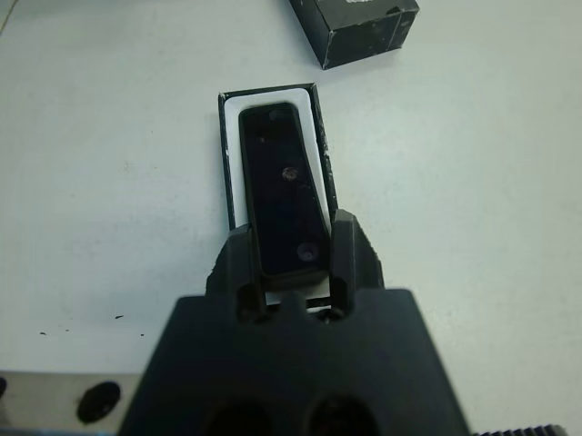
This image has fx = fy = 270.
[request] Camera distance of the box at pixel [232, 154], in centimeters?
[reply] Maybe 12.5 centimeters.
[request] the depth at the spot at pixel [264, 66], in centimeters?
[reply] 16.2 centimeters, roughly.
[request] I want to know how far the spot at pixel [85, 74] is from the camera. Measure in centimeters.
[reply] It's 15.5 centimeters away.
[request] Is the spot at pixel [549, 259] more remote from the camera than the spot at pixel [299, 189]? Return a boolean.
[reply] true
